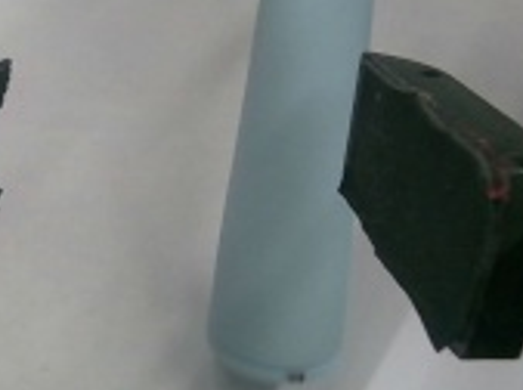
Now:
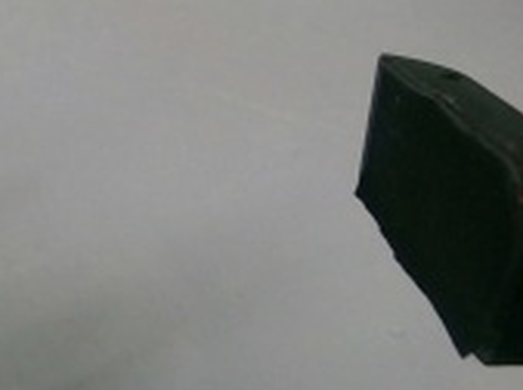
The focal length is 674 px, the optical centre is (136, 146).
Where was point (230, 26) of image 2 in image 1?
out of view
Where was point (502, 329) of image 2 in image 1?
on the gripper
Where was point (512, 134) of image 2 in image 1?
on the gripper
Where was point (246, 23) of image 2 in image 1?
out of view
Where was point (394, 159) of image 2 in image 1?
on the gripper
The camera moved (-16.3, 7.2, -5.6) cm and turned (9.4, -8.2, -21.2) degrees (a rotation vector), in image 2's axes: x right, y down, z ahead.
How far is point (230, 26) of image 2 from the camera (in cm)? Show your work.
Same point in image 1: out of view, so can't triangulate
Depth ≈ 21.9 cm
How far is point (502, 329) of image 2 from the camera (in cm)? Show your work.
Same point in image 1: it moves with the camera, so can't triangulate
Depth ≈ 8.3 cm
